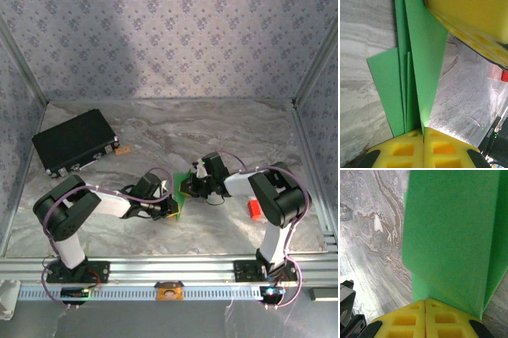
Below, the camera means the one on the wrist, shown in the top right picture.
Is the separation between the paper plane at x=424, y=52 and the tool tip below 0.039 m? no
